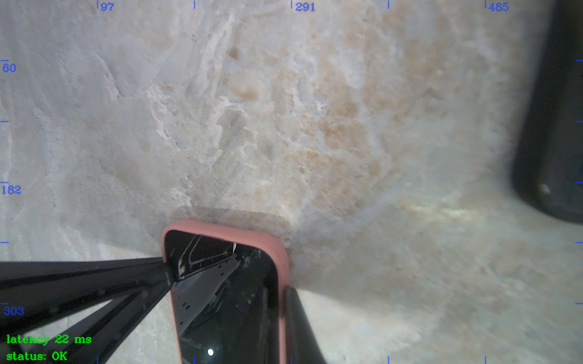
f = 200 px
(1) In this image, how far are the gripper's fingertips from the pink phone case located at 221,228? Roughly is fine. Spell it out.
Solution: forty-two millimetres
